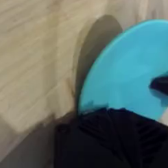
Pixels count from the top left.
The segment joining the spot at pixel (129, 52) and the plate seen at (132, 69) has a length of 15 mm.
The spot at pixel (75, 128) lies at a distance from the spot at pixel (165, 22) of about 105 mm.
The plate seen at (132, 69) appears at a camera distance of 203 mm.
The estimated distance from the spot at pixel (18, 13) to the spot at pixel (26, 95) is 44 mm.
